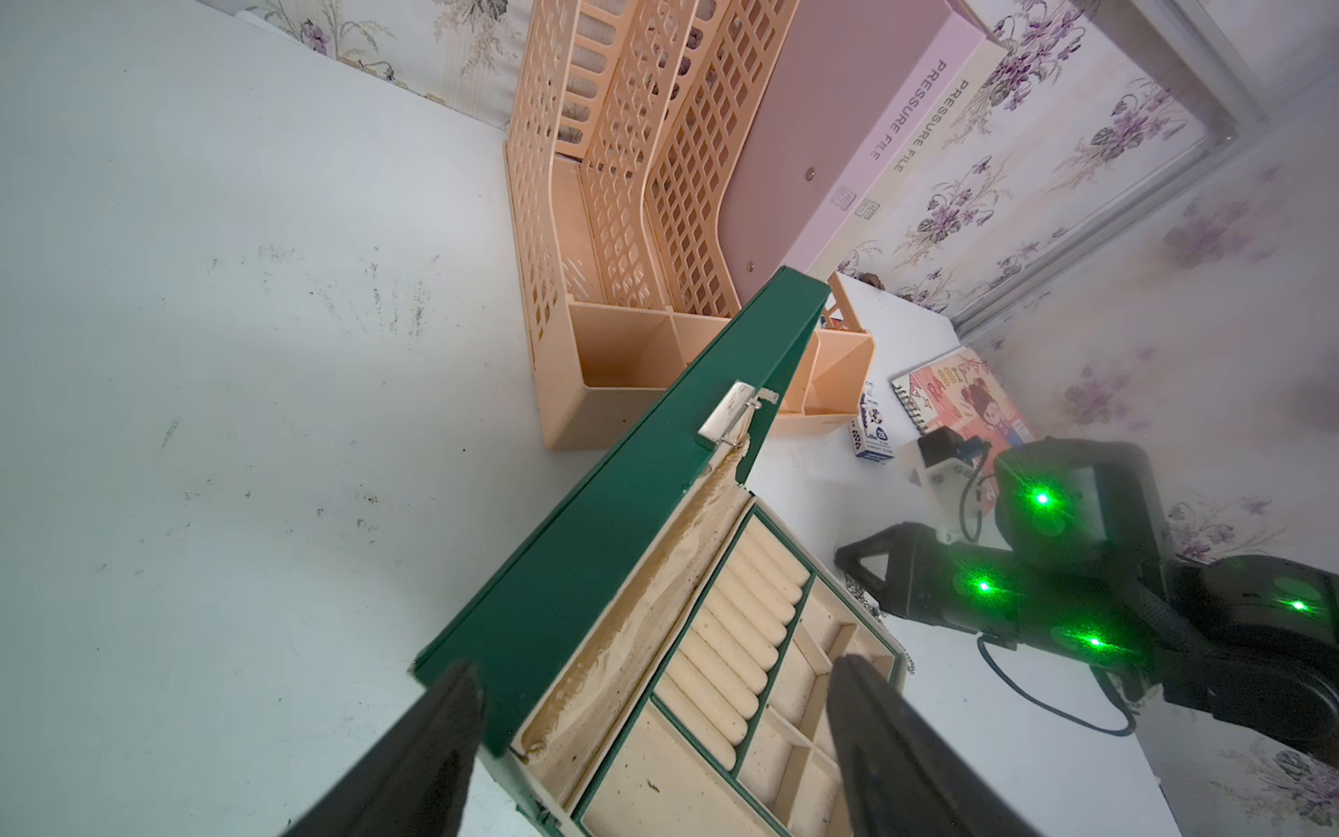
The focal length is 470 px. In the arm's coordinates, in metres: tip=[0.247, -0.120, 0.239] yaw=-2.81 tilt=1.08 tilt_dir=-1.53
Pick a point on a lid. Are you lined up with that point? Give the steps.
Lid: pixel (523, 626)
Going straight down, the gripper lands at: (468, 701)
Error right in the picture ≈ -0.021 m (as if seen from straight overhead; perspective puts the point's pixel right of the landing spot)
Error up in the picture ≈ 0.012 m
Picture right, in the arm's axes = (cos(yaw), sin(yaw)) = (cos(-2.81), sin(-2.81)) = (-0.946, -0.326)
Picture up, in the arm's axes = (-sin(yaw), cos(yaw)) = (0.326, -0.946)
Move = error right · picture right + error up · picture up = -0.021 · (-0.946, -0.326) + 0.012 · (0.326, -0.946) = (0.024, -0.005) m
Goal = tip + move = (0.247, -0.120) + (0.024, -0.005) = (0.271, -0.125) m
Length of the move = √(0.024² + (-0.005)²) = 0.025 m
Lined up (within 0.02 m)? 0.025 ≥ 0.02, so no
